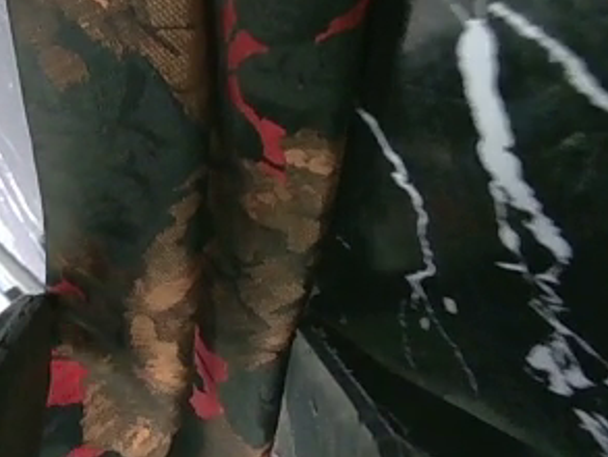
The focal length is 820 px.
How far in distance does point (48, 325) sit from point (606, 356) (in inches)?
3.56

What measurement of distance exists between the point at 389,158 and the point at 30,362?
0.06 meters

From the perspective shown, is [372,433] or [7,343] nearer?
[372,433]

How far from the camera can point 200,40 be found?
0.314ft

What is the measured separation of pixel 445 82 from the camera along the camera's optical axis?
0.09 metres

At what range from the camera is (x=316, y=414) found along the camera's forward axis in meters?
0.12

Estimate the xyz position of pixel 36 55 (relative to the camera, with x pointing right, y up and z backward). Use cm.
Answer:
(-3.6, 2.3, -10.5)

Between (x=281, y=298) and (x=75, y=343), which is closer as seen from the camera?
(x=281, y=298)

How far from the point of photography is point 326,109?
95 millimetres

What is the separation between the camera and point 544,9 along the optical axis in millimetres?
70

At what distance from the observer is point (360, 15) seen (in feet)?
0.28

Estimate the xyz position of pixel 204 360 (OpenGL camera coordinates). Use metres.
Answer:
(-0.018, -0.023, -0.141)

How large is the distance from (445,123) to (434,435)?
0.108ft

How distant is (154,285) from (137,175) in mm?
22

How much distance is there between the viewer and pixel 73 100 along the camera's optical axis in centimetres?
10.7

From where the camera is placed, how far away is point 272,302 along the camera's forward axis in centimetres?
12.2

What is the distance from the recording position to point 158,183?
11.1 cm

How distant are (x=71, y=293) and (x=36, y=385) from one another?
1.7 cm

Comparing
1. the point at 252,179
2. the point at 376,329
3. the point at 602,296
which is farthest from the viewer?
the point at 376,329

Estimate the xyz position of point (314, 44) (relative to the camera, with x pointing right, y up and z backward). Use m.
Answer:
(0.001, 0.019, -0.087)

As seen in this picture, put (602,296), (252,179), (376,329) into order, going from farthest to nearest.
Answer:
1. (376,329)
2. (252,179)
3. (602,296)

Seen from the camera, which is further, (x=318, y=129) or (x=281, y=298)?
(x=281, y=298)
